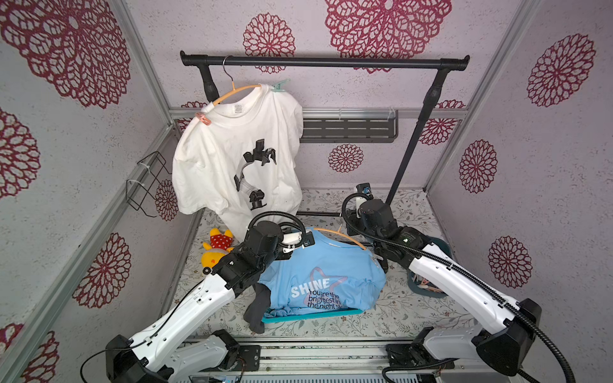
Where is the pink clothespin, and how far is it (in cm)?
(204, 119), 58.1 cm
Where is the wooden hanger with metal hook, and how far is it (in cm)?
(235, 90), 61.2 cm
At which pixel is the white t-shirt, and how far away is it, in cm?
(236, 163), 73.7 cm
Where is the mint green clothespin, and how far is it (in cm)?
(277, 88), 68.3 cm
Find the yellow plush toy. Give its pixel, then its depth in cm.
(219, 242), 95.8 cm
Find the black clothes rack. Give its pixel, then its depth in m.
(203, 62), 0.557 m
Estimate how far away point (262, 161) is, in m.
0.81
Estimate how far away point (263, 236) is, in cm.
51.6
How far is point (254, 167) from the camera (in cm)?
78.7
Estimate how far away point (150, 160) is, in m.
0.82
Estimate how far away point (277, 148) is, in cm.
80.7
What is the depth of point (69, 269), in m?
0.55
